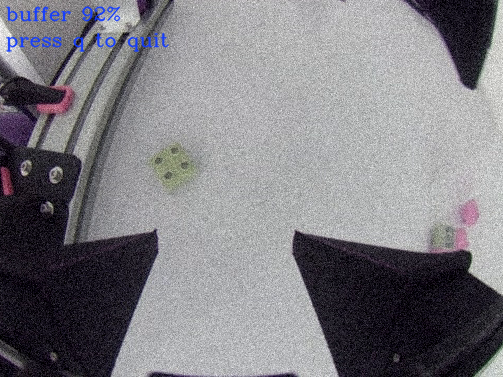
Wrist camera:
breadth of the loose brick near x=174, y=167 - 3.0 centimeters
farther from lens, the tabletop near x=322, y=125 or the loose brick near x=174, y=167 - the tabletop
